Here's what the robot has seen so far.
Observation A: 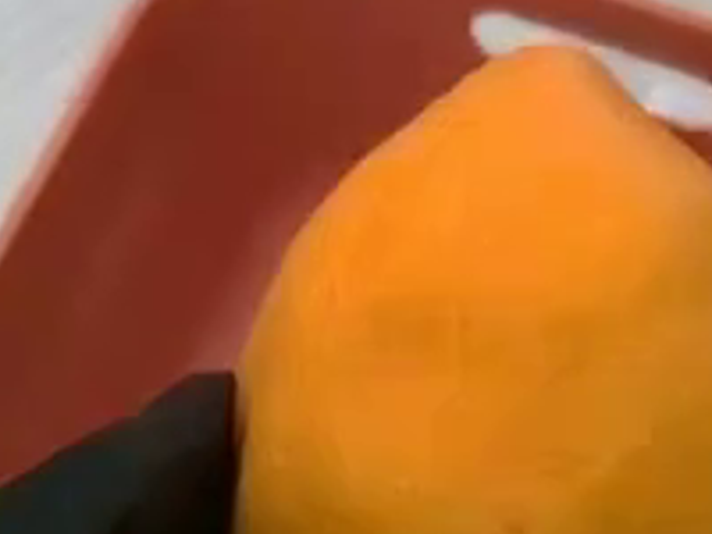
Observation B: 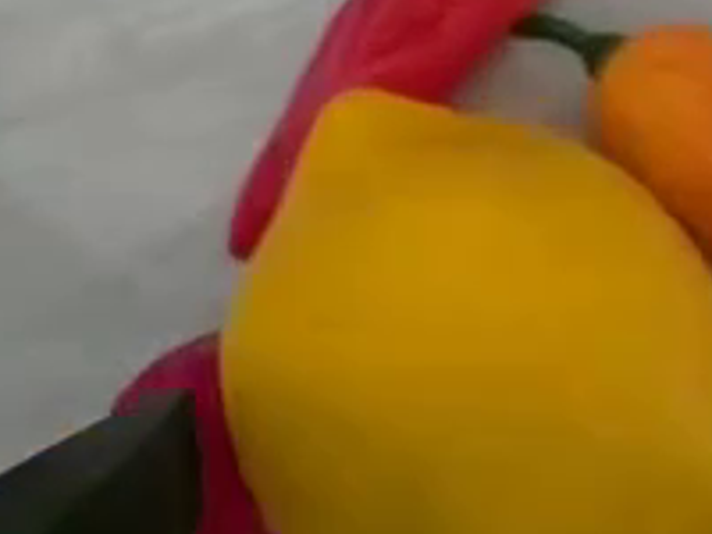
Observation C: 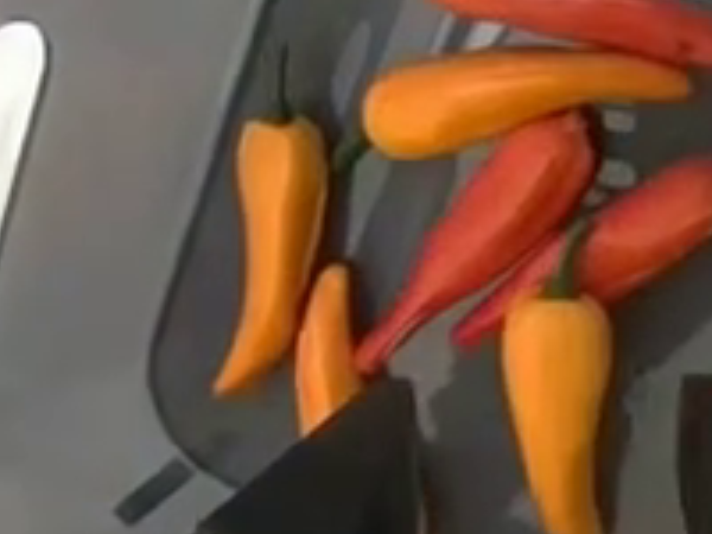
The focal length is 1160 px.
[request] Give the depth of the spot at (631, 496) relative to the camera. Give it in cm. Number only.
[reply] 20.2
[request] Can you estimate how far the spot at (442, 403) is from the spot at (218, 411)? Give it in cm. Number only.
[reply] 4.6
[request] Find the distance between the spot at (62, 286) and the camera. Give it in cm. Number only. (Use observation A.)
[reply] 19.0
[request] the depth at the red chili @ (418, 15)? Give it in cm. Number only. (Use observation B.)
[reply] 11.4
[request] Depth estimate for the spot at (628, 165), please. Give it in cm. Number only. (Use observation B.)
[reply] 11.2
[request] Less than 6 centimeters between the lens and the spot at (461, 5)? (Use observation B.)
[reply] no
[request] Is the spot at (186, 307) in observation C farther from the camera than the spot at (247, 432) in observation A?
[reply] yes
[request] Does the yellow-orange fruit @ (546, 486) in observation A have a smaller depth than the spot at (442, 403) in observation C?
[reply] yes
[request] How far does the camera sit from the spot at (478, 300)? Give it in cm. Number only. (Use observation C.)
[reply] 20.0
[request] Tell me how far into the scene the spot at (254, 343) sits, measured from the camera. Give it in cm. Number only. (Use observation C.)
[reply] 20.9
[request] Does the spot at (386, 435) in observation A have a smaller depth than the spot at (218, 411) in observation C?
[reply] yes
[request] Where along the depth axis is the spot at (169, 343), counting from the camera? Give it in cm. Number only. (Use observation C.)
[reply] 22.9
